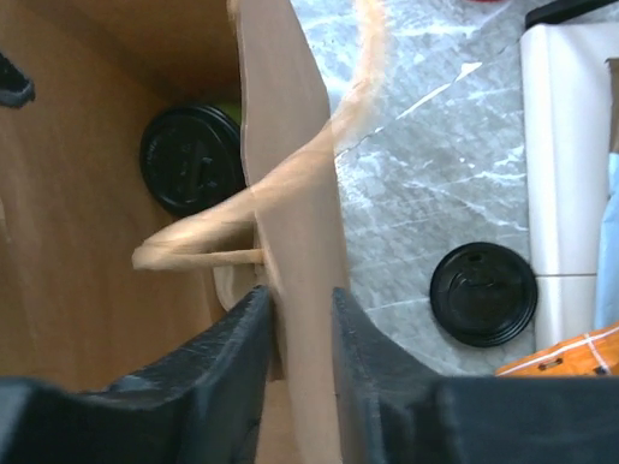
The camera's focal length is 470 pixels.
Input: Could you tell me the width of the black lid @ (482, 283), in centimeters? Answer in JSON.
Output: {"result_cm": 9.0}
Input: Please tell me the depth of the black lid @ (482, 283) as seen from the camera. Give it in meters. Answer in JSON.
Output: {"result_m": 0.419}
